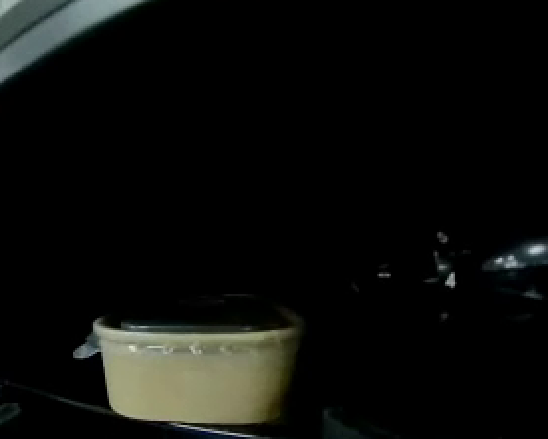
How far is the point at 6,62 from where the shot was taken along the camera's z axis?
0.067 metres

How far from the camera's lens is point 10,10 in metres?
0.068

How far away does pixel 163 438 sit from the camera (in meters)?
0.322

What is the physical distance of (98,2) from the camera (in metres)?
0.064
